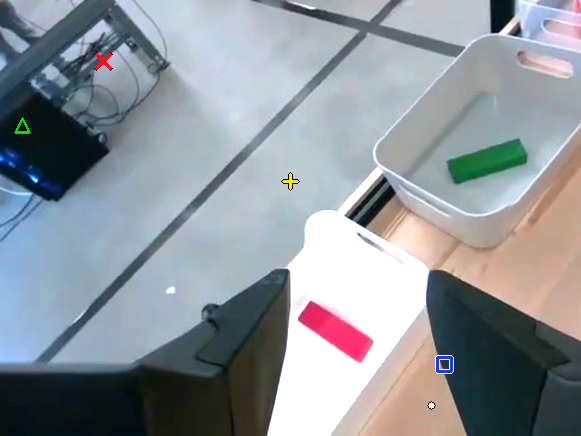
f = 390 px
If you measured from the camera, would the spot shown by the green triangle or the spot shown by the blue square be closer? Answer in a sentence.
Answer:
Pretty sure it's the spot shown by the blue square.
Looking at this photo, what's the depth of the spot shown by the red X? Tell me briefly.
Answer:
Close to 283 cm.
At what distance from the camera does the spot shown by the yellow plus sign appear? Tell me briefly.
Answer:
Maybe 175 cm.
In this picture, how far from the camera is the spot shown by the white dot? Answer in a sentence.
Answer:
Its depth is about 31 cm.
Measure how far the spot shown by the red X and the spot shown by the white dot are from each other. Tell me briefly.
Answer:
Approximately 313 cm.
